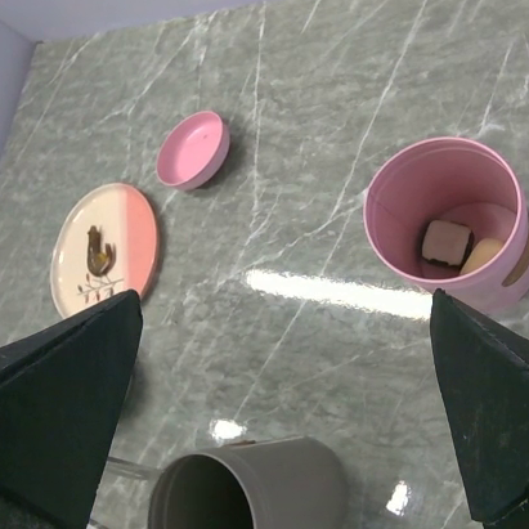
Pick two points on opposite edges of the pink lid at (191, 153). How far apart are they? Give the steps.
Actual span ≈ 11.3 cm
Edges: (163, 182), (223, 122)
Span in pixels = √((223 - 163)² + (182 - 122)²) = 85 px
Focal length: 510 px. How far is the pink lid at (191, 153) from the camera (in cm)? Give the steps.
Depth = focal length · actual span / span in pixels = 510 · 11.3 / 85 = 67.8 cm
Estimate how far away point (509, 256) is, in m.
0.33
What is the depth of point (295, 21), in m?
0.66
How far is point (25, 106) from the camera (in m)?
0.93
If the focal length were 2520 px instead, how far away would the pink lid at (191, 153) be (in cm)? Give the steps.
Depth = focal length · actual span / span in pixels = 2520 · 11.3 / 85 = 335.0 cm
